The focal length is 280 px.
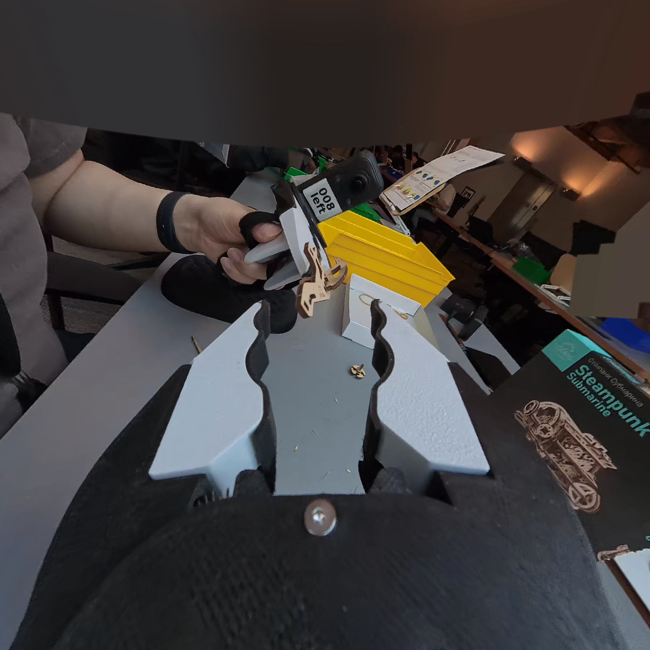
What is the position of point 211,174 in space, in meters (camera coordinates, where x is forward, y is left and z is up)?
(1.064, 0.441, 0.585)

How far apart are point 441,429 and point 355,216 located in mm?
694

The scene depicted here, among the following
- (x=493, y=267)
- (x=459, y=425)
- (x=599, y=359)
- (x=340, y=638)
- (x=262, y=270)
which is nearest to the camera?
(x=340, y=638)

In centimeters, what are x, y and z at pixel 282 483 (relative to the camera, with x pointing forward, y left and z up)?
(23.8, 3.7, -13.6)

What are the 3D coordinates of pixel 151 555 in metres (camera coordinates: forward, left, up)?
(0.046, 0.029, -0.038)

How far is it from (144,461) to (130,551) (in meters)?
0.02

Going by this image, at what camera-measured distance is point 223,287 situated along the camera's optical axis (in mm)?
384

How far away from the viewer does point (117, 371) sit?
0.25 m

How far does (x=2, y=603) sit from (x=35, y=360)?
0.608 feet

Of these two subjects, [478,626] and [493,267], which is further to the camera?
[493,267]

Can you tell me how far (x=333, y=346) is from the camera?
41.5 cm

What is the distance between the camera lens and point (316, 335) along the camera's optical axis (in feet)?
1.37

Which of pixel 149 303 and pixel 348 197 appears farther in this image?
pixel 149 303

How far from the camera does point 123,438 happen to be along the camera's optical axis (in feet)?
0.22

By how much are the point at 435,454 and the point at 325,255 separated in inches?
9.12

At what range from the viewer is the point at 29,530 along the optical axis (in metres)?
0.16

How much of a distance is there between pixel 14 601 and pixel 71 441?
0.282 ft

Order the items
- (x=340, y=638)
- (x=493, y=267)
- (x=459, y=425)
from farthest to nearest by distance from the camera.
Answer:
(x=493, y=267) > (x=459, y=425) > (x=340, y=638)

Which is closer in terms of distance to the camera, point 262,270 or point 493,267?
point 262,270

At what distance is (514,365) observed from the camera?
25.46 inches

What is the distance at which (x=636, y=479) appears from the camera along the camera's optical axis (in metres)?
0.25

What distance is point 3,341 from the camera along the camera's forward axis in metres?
0.20

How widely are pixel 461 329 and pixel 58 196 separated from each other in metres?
0.72
